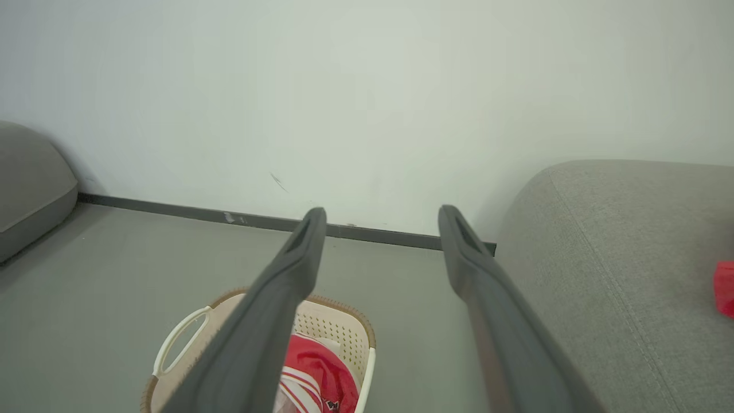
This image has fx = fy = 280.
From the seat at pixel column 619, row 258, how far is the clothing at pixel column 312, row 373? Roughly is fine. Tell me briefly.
I get 42 centimeters.
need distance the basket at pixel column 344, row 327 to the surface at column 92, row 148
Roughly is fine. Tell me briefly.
Approximately 96 centimeters.
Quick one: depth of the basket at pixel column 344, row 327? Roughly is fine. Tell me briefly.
Estimated at 47 centimeters.
